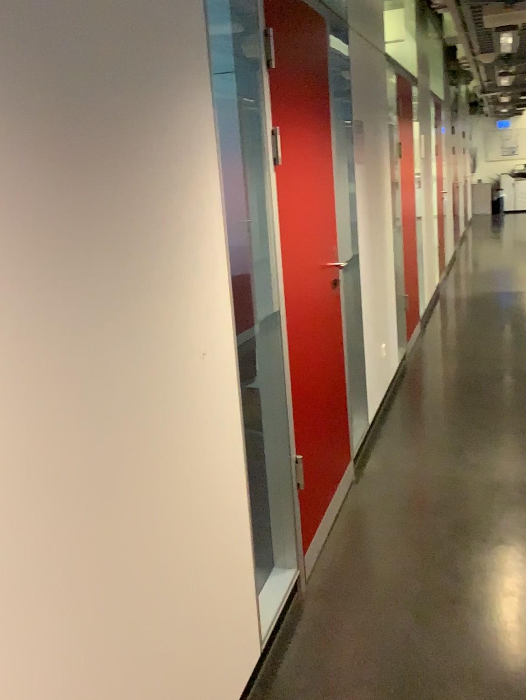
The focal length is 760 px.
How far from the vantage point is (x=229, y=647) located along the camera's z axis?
2.11 meters

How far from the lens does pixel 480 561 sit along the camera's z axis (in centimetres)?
284

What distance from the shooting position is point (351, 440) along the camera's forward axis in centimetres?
378

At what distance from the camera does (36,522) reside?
1228mm

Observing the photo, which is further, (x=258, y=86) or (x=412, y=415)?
(x=412, y=415)

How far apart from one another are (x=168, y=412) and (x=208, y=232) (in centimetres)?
52

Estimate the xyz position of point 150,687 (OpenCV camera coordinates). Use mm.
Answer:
(-233, 700, 1622)

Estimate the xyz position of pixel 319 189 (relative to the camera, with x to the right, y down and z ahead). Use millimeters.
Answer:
(237, -676, 3185)

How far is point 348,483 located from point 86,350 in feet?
7.91

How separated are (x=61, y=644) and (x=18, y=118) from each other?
86cm

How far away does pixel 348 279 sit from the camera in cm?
367

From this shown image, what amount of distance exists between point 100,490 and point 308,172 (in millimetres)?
1882

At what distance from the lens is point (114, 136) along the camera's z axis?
1.46 meters

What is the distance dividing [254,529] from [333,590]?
1.46 feet

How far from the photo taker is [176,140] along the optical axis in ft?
5.68

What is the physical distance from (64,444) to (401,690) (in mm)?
1402

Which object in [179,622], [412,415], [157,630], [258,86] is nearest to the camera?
[157,630]

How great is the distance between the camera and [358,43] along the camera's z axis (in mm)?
3942

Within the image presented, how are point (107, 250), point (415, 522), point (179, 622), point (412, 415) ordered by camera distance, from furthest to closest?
1. point (412, 415)
2. point (415, 522)
3. point (179, 622)
4. point (107, 250)

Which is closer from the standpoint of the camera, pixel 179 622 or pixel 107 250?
pixel 107 250

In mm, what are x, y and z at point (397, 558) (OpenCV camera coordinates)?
(511, 788, 2923)

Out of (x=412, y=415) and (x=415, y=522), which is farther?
(x=412, y=415)

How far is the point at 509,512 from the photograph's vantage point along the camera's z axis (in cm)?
320
